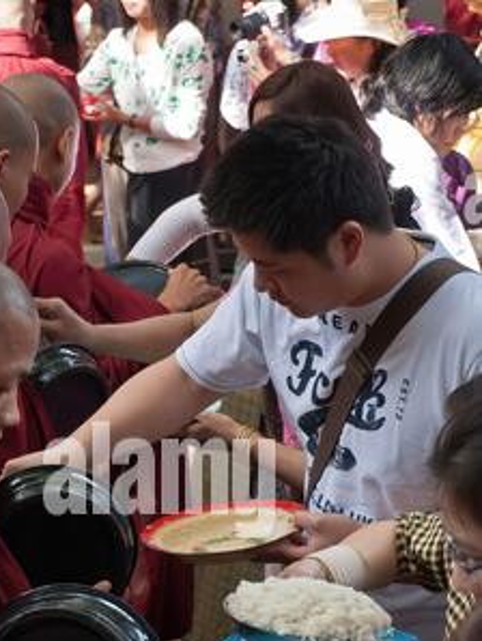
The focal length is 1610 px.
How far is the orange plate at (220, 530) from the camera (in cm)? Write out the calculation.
Edge pixels: (141, 538), (300, 511)
Real span: about 30.4 cm
Apparent span = sqrt((300 - 141)^2 + (538 - 511)^2) = 161 px
Distance from the camera = focal length * real span / apparent span = 1610 * 30.4 / 161 = 304.0 cm
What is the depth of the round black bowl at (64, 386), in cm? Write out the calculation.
Edge pixels: (42, 346), (75, 430)
Real span: about 18.9 cm
Apparent span = sqrt((75 - 42)^2 + (430 - 346)^2) = 90 px
Distance from the camera = focal length * real span / apparent span = 1610 * 18.9 / 90 = 338.1 cm
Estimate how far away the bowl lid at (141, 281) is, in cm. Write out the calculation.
Edge pixels: (107, 266), (165, 285)
Real span: about 16.9 cm
Apparent span = sqrt((165 - 107)^2 + (285 - 266)^2) = 61 px
Distance from the camera = focal length * real span / apparent span = 1610 * 16.9 / 61 = 446.0 cm
